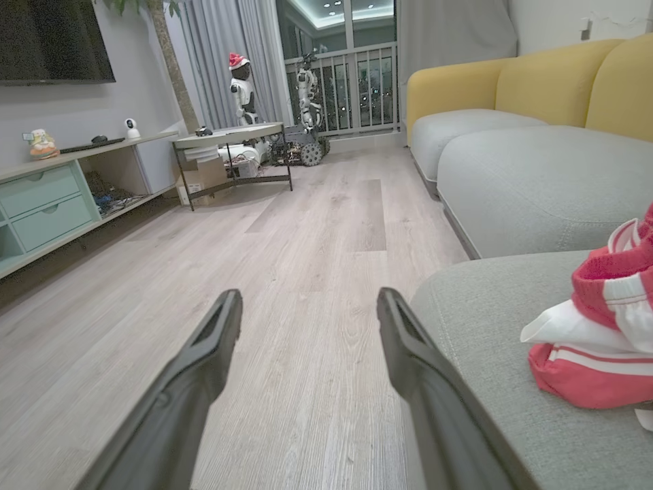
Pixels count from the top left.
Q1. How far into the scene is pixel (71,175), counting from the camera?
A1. Roughly 156.6 cm from the viewpoint.

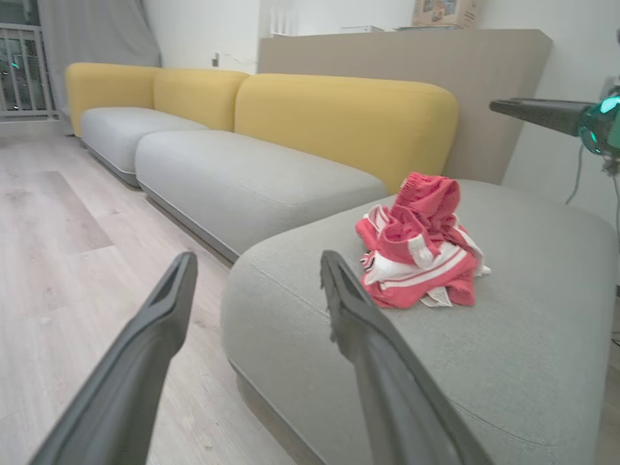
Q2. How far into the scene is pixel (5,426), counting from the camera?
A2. Roughly 52.7 cm from the viewpoint.

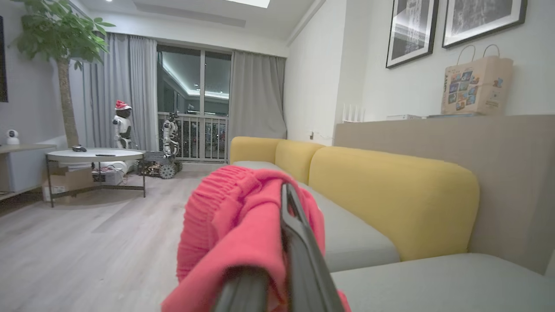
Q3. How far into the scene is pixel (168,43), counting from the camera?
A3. Roughly 351.1 cm from the viewpoint.

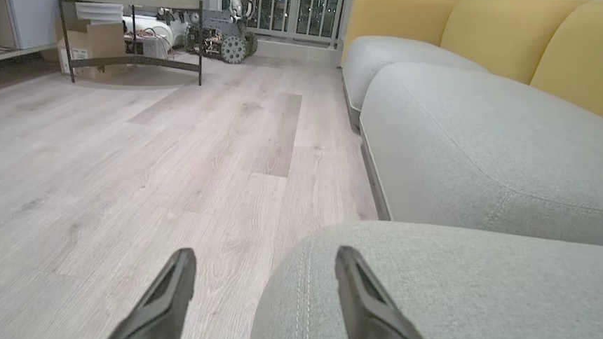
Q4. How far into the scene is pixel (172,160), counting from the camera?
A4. Roughly 119.5 cm from the viewpoint.

